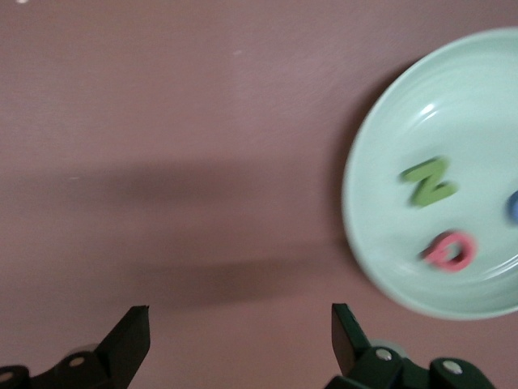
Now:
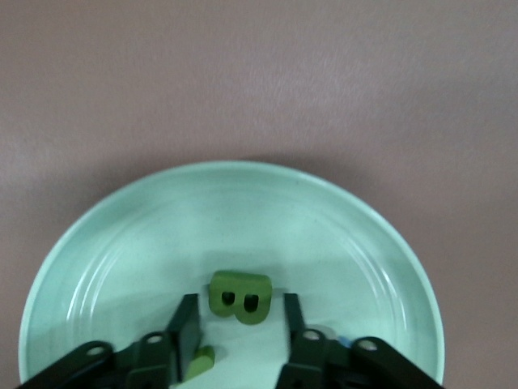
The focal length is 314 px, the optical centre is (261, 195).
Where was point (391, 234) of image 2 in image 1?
out of view
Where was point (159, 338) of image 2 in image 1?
on the gripper
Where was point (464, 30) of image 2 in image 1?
out of view
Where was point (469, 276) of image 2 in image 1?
out of view
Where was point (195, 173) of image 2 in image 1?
[497, 39]
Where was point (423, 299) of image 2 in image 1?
out of view
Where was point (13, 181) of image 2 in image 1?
[343, 38]
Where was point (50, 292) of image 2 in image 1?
[376, 116]
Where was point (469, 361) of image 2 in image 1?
out of view
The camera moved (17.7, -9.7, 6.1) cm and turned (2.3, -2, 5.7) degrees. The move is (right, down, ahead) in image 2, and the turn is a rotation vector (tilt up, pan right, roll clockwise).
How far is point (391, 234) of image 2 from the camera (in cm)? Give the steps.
In image 1: out of view, so can't triangulate
Depth ≈ 14.1 cm
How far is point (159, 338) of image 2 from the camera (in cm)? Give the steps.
In image 1: it moves with the camera, so can't triangulate
Depth ≈ 11.5 cm
